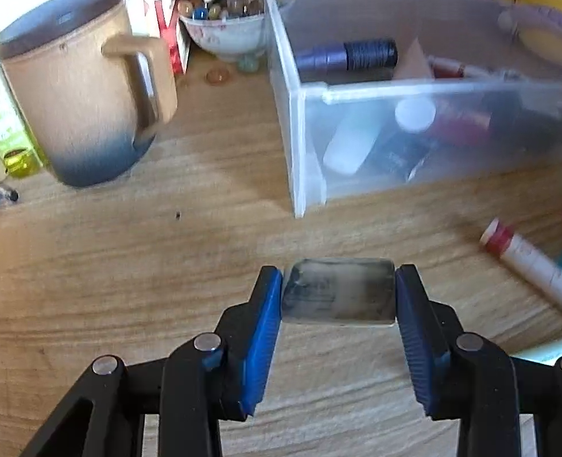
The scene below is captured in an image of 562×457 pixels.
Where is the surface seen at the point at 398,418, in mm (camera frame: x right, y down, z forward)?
(45, 82, 127)

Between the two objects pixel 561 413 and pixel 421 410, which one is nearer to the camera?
pixel 561 413

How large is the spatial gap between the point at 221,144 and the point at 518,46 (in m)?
0.304

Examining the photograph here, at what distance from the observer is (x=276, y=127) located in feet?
0.791

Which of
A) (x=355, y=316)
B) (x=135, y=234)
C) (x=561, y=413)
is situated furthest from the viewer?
(x=135, y=234)

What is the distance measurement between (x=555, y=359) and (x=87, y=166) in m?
0.276

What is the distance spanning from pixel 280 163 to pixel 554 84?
174 mm

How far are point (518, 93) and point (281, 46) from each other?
125 mm

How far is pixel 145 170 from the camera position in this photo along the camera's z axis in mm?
224

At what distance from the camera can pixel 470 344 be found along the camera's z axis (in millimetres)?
71

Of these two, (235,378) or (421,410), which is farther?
(421,410)

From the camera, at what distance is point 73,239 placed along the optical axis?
0.194m

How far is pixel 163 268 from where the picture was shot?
0.180 meters

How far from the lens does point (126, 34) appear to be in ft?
0.526

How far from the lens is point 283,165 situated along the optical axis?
8.60 inches

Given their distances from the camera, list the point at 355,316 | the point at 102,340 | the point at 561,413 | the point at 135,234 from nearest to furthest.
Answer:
the point at 561,413 < the point at 355,316 < the point at 102,340 < the point at 135,234

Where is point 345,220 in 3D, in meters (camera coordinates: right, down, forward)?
(0.035, -0.004, 0.190)

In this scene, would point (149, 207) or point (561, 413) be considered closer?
point (561, 413)

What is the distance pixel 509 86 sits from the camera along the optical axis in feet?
0.452

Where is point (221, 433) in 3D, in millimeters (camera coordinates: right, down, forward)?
(-28, 87, 130)

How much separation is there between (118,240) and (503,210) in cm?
23.1

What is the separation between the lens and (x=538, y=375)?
61 millimetres

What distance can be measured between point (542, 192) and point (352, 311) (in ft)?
0.578
